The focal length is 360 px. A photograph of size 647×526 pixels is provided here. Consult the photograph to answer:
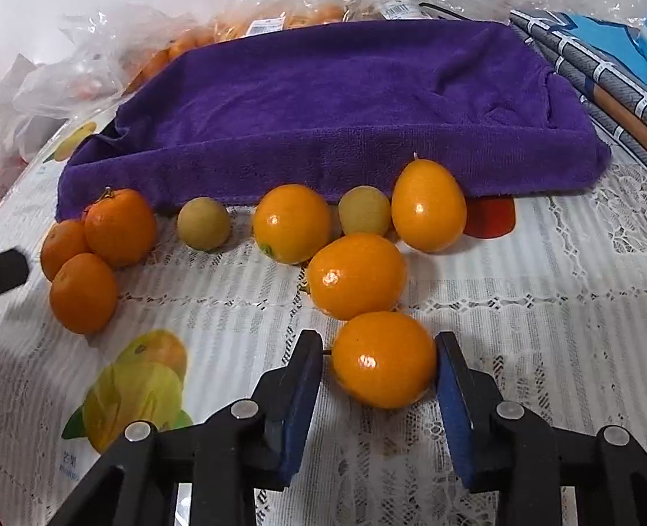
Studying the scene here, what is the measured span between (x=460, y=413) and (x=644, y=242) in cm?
14.6

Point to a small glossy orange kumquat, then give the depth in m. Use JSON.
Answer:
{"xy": [384, 359], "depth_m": 0.100}

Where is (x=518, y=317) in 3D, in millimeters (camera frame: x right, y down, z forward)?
(75, 22, 126)

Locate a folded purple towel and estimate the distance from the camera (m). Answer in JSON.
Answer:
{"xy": [347, 114], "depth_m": 0.230}

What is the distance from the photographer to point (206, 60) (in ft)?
1.04

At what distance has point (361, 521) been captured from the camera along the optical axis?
3.60 inches

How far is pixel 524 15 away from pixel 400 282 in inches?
10.85

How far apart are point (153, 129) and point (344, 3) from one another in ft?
0.86

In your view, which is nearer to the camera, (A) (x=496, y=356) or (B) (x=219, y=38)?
(A) (x=496, y=356)

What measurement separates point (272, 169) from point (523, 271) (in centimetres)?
12.6

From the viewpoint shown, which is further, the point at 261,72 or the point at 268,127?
the point at 261,72

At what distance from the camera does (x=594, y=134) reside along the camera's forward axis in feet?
0.44

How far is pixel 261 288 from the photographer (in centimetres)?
15.9

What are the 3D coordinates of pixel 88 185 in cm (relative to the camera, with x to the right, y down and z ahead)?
(-16.2, -4.9, 20.4)

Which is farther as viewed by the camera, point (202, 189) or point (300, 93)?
point (300, 93)

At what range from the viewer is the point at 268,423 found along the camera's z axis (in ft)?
0.25

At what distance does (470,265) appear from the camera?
0.478 ft

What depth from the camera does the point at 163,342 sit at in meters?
0.15

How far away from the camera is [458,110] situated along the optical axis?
0.668ft
